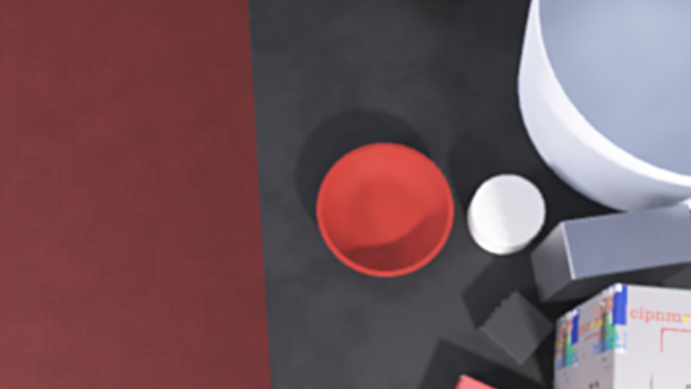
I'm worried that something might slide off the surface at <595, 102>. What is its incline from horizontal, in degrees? 0
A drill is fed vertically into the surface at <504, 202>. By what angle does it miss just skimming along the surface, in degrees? 90
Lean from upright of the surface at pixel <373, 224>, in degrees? 90
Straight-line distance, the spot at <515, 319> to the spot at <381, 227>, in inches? 4
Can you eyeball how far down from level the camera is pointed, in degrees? 76
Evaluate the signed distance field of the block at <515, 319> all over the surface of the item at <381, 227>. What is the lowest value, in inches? 2
